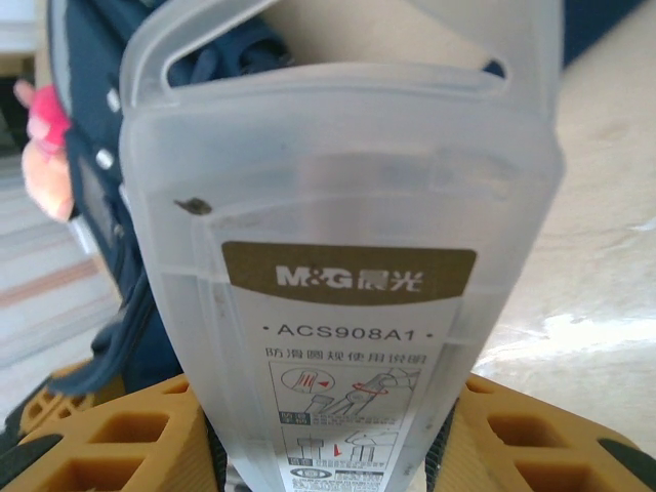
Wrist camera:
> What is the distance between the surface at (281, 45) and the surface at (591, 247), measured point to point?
199 mm
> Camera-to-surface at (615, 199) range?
165 mm
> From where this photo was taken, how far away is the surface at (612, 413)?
198 mm
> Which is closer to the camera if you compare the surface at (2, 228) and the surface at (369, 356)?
the surface at (369, 356)
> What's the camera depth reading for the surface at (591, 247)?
177 mm
